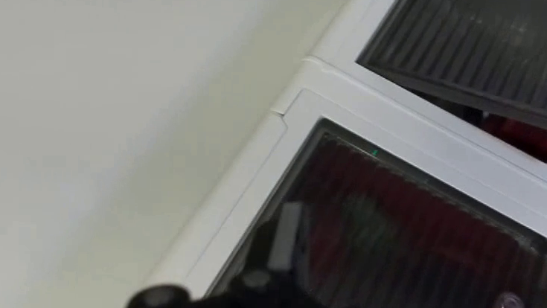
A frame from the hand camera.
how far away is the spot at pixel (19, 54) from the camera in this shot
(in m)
0.841 meters.
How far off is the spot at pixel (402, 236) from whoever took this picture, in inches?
15.4 inches.
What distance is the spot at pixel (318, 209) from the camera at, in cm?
39.7 centimeters.
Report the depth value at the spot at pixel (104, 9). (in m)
0.890 meters.
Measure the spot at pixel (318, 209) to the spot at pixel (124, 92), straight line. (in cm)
48.5 centimeters.
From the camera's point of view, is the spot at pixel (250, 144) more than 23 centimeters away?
Yes.
